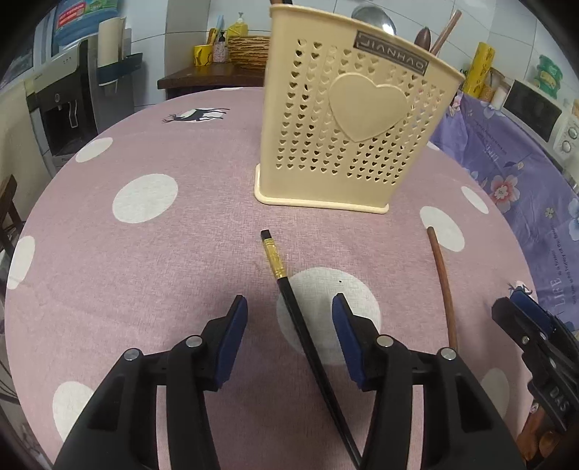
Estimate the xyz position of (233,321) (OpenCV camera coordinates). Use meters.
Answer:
(-0.026, 0.036, 0.094)

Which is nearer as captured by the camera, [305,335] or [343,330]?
[343,330]

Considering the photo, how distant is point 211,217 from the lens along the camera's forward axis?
0.17m

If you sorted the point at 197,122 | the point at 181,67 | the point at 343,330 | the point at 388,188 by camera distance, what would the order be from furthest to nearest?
1. the point at 181,67
2. the point at 197,122
3. the point at 388,188
4. the point at 343,330

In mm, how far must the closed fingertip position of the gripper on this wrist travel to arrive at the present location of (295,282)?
20

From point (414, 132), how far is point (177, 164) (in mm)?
230

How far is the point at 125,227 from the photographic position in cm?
15.0

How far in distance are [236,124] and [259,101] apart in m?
0.13

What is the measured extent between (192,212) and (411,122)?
7.35 inches

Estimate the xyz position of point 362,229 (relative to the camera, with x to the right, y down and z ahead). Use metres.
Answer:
(0.065, -0.011, 0.191)

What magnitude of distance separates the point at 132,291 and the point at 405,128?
8.94 inches

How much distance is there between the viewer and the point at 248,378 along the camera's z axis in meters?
0.11

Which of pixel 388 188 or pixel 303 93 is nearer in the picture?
pixel 303 93

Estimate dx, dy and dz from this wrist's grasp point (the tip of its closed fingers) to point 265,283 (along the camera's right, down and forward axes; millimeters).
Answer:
(-16, -8, 14)

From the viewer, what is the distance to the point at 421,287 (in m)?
0.16

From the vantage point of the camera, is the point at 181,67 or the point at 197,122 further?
the point at 181,67

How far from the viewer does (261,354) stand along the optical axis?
11.6 centimetres

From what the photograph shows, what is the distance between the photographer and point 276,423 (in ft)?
0.30

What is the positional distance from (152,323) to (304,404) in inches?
4.08

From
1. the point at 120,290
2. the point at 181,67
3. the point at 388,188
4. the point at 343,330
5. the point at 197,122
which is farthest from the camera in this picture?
the point at 181,67

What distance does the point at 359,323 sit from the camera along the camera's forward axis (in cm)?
9.1

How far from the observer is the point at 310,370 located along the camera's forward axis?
0.11 metres

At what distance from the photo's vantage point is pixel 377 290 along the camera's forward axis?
154 millimetres

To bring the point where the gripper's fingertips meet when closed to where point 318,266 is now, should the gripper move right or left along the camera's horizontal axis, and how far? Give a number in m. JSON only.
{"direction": "right", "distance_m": 0.021}

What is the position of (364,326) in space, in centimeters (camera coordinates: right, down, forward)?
(3.3, 3.7, 8.9)

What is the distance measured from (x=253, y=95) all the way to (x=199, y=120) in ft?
0.57

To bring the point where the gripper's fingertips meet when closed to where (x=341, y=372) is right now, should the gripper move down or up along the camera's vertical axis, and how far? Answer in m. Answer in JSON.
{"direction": "down", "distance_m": 0.043}
